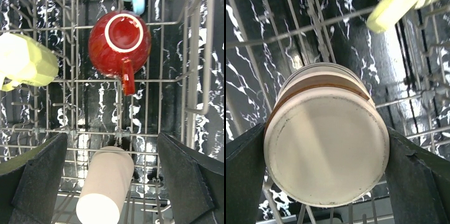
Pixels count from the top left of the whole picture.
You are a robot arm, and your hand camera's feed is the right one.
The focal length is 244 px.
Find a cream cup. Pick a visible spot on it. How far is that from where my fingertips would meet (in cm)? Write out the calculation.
Where the fingertips would meet: at (326, 131), depth ≈ 14.9 cm
Cream cup: at (328, 163), depth ≈ 12.8 cm
Ahead = object depth − fingertip depth = 12.8 − 14.9 = -2.1 cm
Right of the fingertips ≈ 0.1 cm
Down from the fingertips ≈ 1.4 cm
Straight-line distance = √(ahead² + right² + down²) = √((-2.1)² + 0.1² + 1.4²) = 2.5 cm
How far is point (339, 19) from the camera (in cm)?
30.2
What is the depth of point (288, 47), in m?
0.318
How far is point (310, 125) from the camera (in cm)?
12.3
